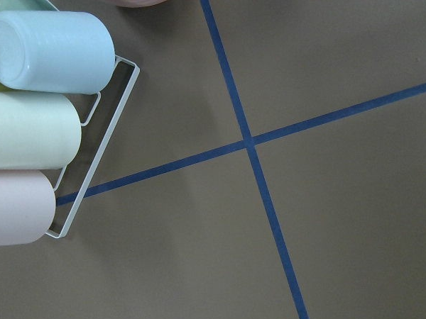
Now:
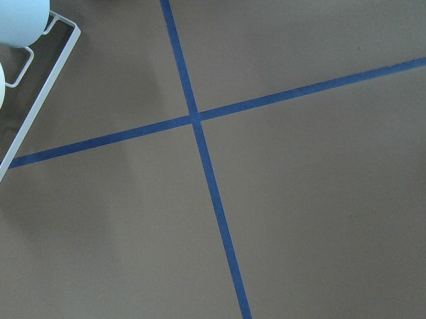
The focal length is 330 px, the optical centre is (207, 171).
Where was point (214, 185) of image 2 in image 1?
[271, 207]
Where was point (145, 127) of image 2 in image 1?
[202, 154]
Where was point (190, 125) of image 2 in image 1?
[245, 149]
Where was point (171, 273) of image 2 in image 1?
[233, 292]
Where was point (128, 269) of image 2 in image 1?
[192, 288]
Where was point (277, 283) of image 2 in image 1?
[339, 304]
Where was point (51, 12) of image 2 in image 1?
[115, 56]
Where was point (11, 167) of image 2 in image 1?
[85, 196]
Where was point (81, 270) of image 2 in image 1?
[150, 289]
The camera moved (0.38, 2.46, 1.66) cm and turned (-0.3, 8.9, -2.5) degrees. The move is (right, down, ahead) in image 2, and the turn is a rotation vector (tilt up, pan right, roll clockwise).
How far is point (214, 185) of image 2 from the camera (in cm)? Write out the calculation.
In image 1: (271, 207)
Lens distortion: small
With the camera's turn undone = (271, 207) rotated by (0.3, -8.9, 2.5) degrees = (217, 206)
Parallax in y = 206 − 185 = 21 px
Pixels from centre = 206 − 171 = 35 px
Depth = (focal length × move down − pixels from centre × move ahead) ÷ parallax = (330 × 2.46 − 35 × 1.66) ÷ 21 = (811.8 − 58.1) ÷ 21 = 753.7 ÷ 21 = 35.9 cm
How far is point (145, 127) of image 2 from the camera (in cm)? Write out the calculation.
In image 1: (202, 154)
Lens distortion: small
With the camera's turn undone = (202, 154) rotated by (0.3, -8.9, 2.5) degrees = (151, 151)
Parallax in y = 151 − 127 = 24 px
Pixels from centre = 151 − 171 = -20 px
Depth = (focal length × move down − pixels from centre × move ahead) ÷ parallax = (330 × 2.46 − (-20) × 1.66) ÷ 24 = (811.8 − (-33.2)) ÷ 24 = 845 ÷ 24 = 35.2 cm
